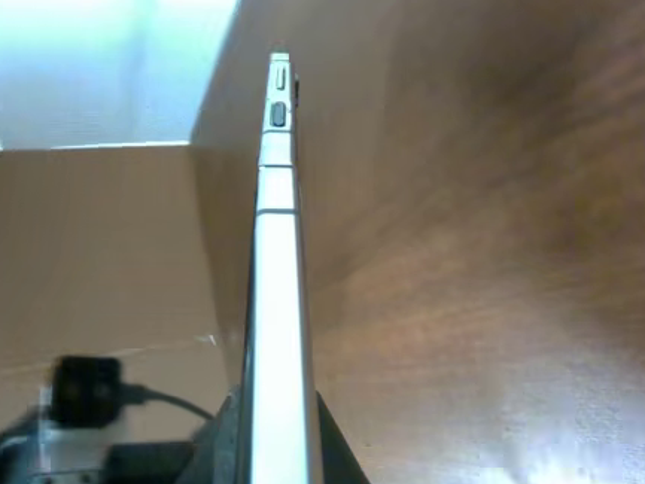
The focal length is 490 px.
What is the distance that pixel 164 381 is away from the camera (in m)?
0.871

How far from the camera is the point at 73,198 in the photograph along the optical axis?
896 mm

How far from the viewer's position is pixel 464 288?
12.99 inches

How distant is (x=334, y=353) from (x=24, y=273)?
2.077ft

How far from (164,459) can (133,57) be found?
0.650 meters

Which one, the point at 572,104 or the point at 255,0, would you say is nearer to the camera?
the point at 572,104

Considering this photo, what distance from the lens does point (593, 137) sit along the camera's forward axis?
0.241 meters

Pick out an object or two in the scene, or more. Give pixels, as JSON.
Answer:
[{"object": "phone", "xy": [277, 250]}]

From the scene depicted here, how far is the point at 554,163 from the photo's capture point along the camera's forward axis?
10.29 inches

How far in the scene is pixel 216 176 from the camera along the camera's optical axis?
862 millimetres

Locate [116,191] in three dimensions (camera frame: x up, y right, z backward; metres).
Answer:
(0.101, -0.412, -0.935)

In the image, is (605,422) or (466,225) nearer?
(605,422)

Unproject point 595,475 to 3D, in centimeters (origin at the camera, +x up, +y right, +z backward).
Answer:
(-11.8, 13.7, -25.6)

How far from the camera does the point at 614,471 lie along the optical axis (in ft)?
0.811

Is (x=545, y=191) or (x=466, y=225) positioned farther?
(x=466, y=225)

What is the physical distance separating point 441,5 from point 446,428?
29.4 centimetres

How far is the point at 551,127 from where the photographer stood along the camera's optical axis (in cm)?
26.1

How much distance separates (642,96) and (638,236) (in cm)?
6.2
